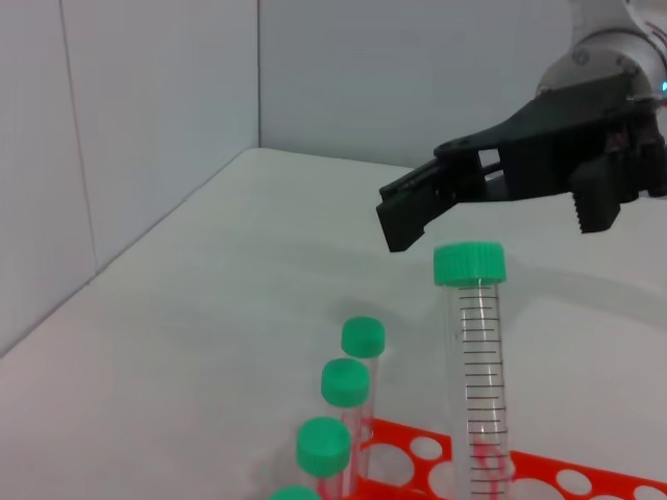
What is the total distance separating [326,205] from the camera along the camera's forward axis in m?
0.699

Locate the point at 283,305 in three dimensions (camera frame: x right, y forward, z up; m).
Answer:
(-0.035, 0.522, -0.044)

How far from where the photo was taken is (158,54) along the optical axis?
57.2 centimetres

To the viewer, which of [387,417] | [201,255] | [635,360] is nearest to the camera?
[387,417]

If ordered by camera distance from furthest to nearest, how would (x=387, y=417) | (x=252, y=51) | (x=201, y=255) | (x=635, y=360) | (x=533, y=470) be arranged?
(x=252, y=51) > (x=201, y=255) > (x=635, y=360) > (x=387, y=417) > (x=533, y=470)

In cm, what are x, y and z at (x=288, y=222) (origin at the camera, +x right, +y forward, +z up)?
(-4.0, 65.6, 3.1)

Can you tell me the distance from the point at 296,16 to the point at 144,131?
0.294 meters

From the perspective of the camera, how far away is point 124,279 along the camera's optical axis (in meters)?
0.538

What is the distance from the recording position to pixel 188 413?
1.342ft

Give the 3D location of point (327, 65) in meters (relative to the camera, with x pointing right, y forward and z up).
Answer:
(0.002, 0.790, 0.233)

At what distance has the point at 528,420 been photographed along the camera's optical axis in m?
0.427

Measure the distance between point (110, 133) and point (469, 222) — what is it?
1.231ft

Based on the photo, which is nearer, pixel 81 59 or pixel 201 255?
pixel 81 59

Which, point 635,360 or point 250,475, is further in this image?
point 635,360

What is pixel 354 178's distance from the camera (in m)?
0.771

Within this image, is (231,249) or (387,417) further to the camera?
(231,249)

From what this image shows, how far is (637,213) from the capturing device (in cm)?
74.0

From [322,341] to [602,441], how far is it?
0.202 meters

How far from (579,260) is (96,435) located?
469 millimetres

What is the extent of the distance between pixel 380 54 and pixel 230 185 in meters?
0.242

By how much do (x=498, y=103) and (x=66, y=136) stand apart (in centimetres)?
50.1

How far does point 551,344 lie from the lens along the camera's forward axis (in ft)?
1.650

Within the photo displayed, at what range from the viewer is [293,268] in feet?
1.887
